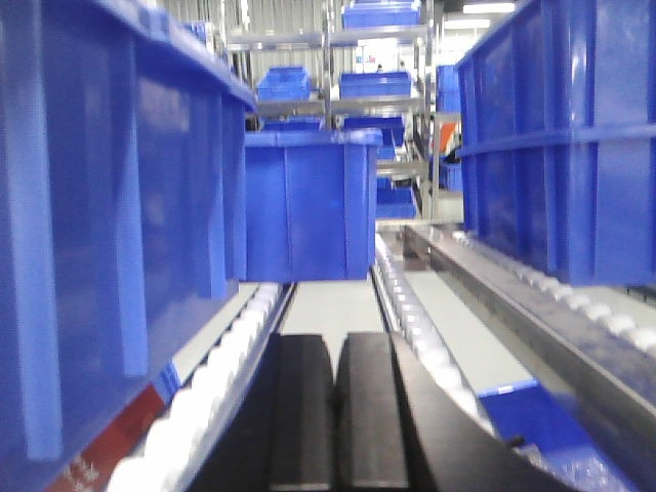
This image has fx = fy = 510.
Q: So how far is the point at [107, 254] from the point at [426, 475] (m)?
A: 0.182
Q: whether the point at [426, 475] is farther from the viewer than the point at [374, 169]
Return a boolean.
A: false
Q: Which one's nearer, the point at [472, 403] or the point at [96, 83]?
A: point at [96, 83]
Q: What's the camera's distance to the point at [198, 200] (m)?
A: 0.335
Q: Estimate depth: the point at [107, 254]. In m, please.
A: 0.214
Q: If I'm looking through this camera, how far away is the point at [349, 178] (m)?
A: 0.572
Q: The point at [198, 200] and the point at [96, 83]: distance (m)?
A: 0.144
